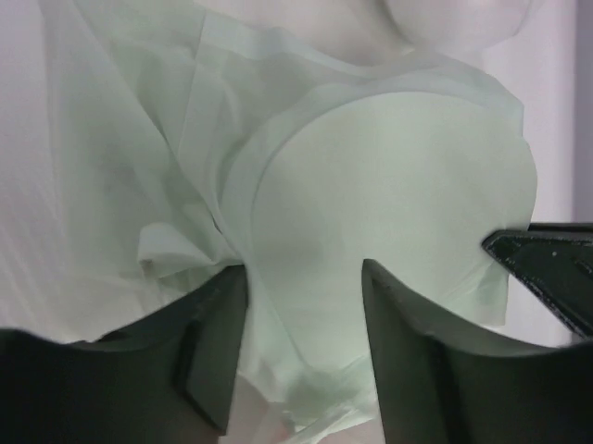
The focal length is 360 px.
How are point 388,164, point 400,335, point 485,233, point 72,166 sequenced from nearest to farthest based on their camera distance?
point 400,335 < point 72,166 < point 388,164 < point 485,233

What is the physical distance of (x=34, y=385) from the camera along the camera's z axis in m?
0.04

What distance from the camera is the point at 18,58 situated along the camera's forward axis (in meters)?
0.12

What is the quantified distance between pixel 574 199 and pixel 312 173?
51.4 cm

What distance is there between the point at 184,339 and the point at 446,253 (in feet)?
0.44

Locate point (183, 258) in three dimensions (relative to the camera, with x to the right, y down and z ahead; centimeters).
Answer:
(-4.6, 1.4, 14.3)

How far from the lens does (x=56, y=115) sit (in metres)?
0.12

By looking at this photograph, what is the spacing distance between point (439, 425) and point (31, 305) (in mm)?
134

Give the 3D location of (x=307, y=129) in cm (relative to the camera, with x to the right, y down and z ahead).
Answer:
(0.2, -3.4, 13.3)

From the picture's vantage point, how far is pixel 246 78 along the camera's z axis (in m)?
0.15

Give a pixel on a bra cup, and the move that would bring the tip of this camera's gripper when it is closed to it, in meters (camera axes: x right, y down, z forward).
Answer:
(389,213), offset (0.037, -0.023, 0.004)

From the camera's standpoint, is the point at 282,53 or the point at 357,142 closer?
the point at 357,142

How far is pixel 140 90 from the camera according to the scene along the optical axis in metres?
0.14

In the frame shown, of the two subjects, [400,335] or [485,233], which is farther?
[485,233]

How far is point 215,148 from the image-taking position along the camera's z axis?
0.15 meters

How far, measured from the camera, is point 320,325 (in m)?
0.16

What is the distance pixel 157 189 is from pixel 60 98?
0.04 meters

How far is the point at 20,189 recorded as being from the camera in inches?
4.69
